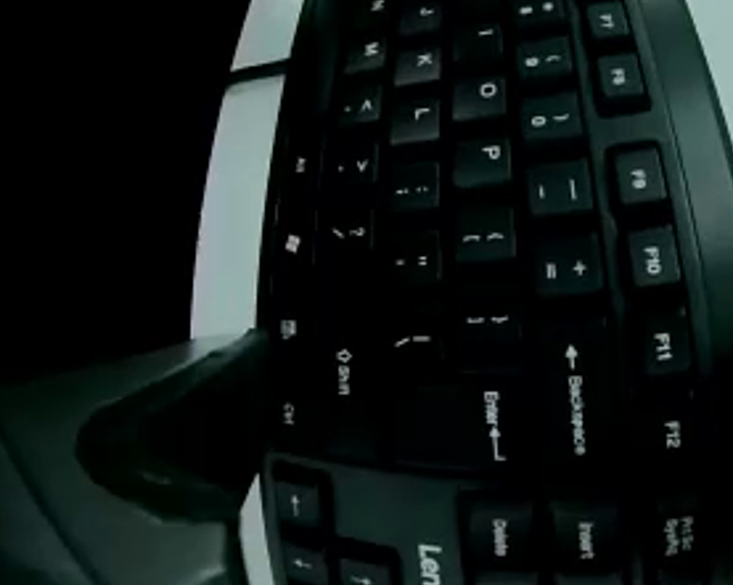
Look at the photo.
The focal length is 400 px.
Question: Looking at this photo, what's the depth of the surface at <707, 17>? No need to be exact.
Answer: 0.08 metres

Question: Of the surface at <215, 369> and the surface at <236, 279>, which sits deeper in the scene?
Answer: The surface at <236, 279>

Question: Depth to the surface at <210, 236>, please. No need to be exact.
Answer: 0.18 metres

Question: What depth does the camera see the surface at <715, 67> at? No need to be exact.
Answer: 0.08 metres

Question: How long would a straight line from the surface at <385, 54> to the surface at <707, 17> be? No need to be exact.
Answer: 0.12 metres

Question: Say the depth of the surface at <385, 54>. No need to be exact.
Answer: 0.11 metres

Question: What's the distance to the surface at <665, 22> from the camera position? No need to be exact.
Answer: 0.07 metres

